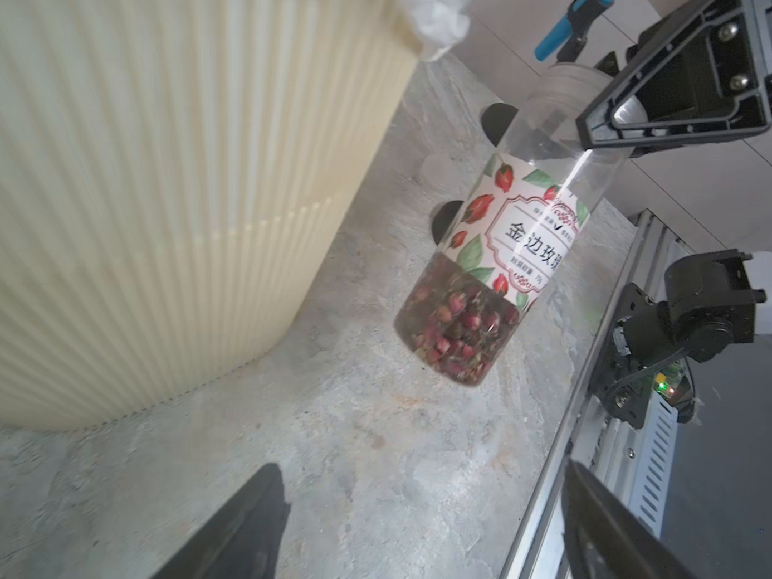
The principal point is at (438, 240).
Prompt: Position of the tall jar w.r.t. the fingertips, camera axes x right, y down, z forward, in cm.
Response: (5.8, -8.2, 10.4)

